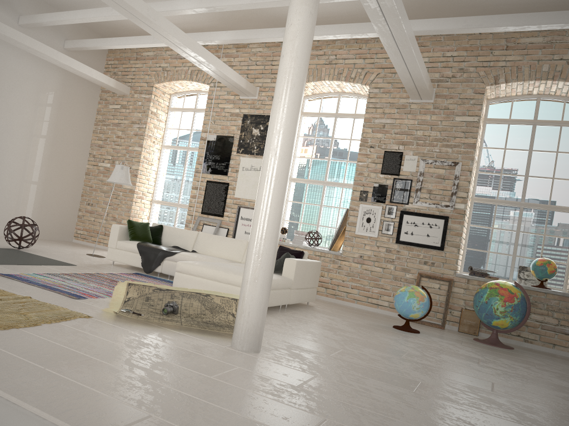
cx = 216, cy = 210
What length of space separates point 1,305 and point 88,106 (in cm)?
808

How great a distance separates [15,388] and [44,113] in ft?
29.0

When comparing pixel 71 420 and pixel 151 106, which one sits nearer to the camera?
pixel 71 420

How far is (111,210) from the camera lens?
1098 cm

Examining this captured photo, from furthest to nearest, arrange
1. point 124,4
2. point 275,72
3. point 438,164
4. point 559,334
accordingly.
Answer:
point 275,72 → point 438,164 → point 559,334 → point 124,4

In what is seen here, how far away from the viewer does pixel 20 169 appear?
32.8ft

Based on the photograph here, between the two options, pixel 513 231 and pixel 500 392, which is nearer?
pixel 500 392

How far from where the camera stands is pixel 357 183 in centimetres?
835

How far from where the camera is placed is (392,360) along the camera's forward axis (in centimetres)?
451

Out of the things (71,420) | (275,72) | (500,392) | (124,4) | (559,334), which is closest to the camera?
(71,420)

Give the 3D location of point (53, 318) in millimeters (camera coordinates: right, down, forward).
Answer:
(-1266, 844, 3859)

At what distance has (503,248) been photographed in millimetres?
7791

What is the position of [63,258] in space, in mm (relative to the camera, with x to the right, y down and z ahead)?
(-2454, 766, 7938)

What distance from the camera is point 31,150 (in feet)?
33.4

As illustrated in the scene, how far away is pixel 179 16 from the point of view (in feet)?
31.2

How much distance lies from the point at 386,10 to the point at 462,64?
322 cm

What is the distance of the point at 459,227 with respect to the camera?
24.6ft

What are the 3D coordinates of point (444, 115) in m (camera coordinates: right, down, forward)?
(3.59, -1.50, 7.79)

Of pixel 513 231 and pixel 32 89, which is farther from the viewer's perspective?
pixel 32 89

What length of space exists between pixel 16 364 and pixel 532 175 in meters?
7.94

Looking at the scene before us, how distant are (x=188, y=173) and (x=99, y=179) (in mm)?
2074

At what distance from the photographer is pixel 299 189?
959 centimetres

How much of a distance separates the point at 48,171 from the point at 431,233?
300 inches
